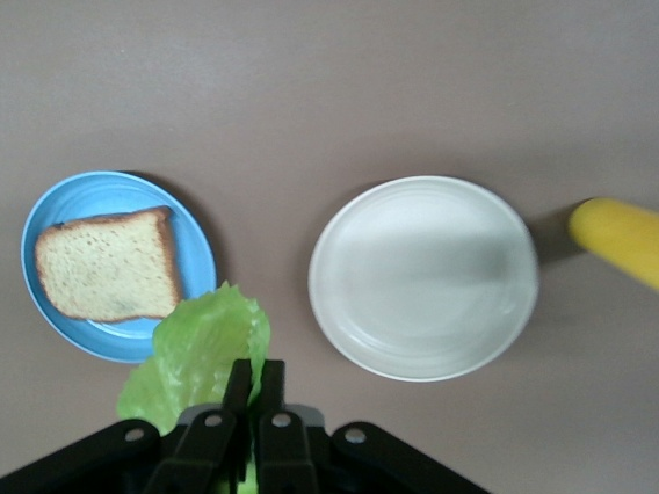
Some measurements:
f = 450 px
Need depth of the yellow squeeze bottle located at (620,240) from the camera. Give it in millimetres.
Answer: Approx. 328 mm.
Using depth, how far is the beige plate located at (422,277) from the leaf located at (196,356) in millimetres?
Answer: Approx. 314 mm.
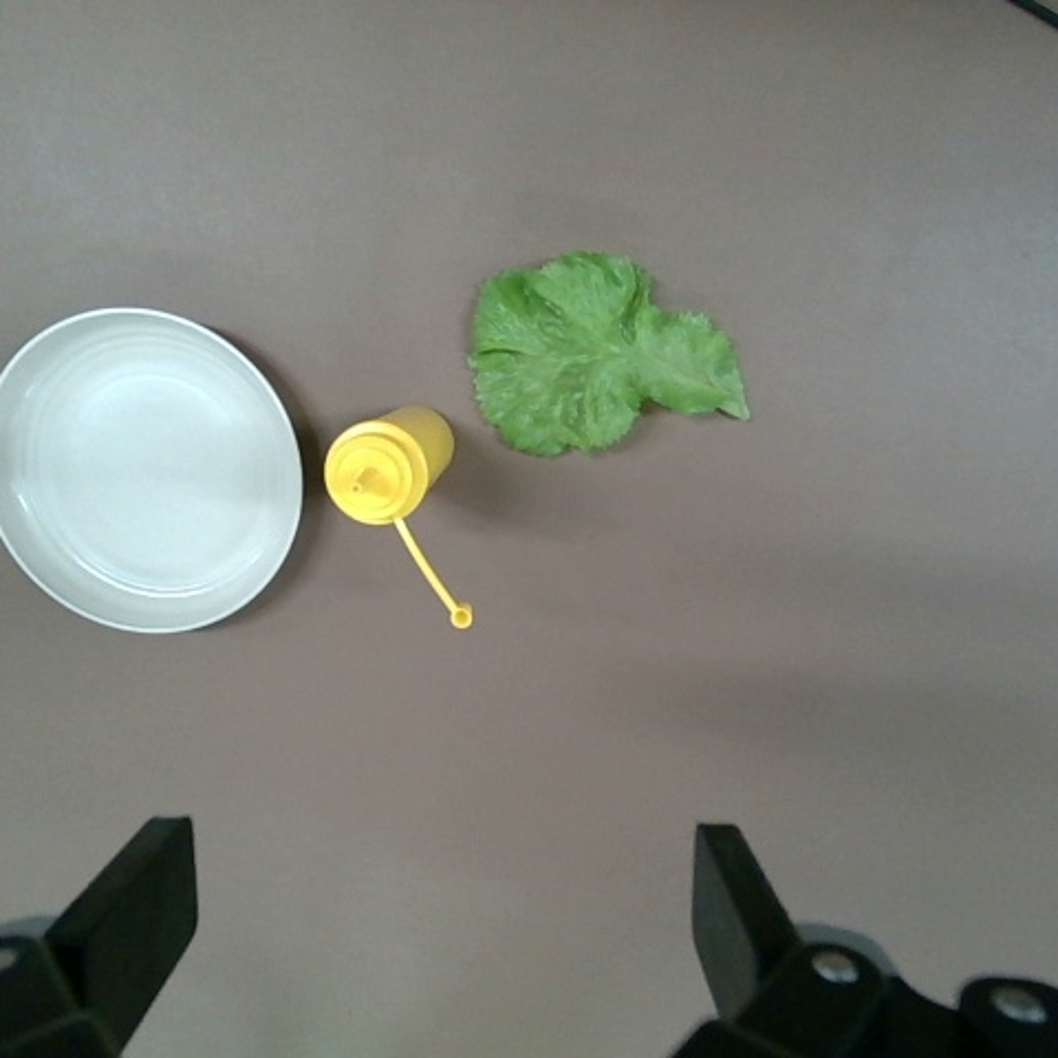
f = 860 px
Need depth of the green lettuce leaf located at (596,355) from the camera. Give it in millimetres.
Answer: Approx. 497 mm.
Using depth, how far is the yellow squeeze bottle located at (389,468) from the green lettuce leaf located at (596,355) in millimetres?
Answer: Approx. 175 mm.
